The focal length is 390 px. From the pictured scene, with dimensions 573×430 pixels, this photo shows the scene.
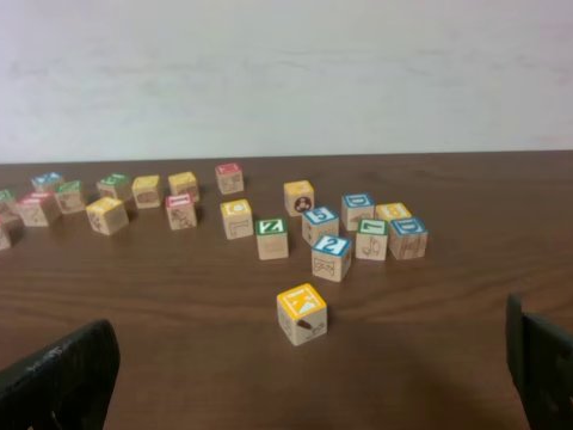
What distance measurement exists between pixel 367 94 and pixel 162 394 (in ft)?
1.524

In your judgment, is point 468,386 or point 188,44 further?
point 188,44

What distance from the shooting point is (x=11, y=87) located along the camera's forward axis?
0.578 meters

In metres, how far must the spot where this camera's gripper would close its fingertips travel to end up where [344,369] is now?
0.205

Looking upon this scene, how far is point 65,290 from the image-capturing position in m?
0.377

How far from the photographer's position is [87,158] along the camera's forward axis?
633 mm

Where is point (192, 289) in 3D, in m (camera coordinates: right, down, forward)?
(-0.086, 0.069, 0.366)

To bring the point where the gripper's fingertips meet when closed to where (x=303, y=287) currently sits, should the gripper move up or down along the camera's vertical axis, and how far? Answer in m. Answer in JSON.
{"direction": "down", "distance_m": 0.024}

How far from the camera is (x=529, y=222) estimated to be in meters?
0.427

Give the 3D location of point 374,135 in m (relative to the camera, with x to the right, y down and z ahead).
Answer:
(0.137, -0.123, 0.594)

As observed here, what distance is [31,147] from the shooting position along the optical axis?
2.058ft

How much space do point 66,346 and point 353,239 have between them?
14.06 inches

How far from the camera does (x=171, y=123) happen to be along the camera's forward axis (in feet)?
1.957

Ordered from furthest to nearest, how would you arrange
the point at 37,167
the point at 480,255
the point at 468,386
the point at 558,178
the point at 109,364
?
the point at 37,167, the point at 558,178, the point at 480,255, the point at 468,386, the point at 109,364

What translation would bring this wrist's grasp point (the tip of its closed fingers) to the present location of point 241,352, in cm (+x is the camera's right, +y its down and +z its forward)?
(-3.9, 7.1, 20.5)

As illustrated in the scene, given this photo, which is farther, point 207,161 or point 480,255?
point 207,161

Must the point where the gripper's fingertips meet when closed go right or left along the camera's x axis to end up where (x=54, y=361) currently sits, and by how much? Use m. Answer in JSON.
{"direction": "left", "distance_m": 0.048}

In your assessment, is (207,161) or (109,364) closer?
(109,364)

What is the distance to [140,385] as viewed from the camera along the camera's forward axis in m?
0.282

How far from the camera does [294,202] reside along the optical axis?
45.5cm

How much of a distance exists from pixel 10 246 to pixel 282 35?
41.7 cm

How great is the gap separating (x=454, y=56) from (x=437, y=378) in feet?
1.463

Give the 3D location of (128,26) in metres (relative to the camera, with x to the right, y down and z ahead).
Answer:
(-0.212, -0.253, 0.528)

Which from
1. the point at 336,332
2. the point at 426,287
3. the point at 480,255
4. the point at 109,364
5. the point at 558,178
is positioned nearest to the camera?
the point at 109,364

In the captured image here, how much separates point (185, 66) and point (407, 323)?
0.451 metres

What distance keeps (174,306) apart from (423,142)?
445mm

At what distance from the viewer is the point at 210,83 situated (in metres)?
0.562
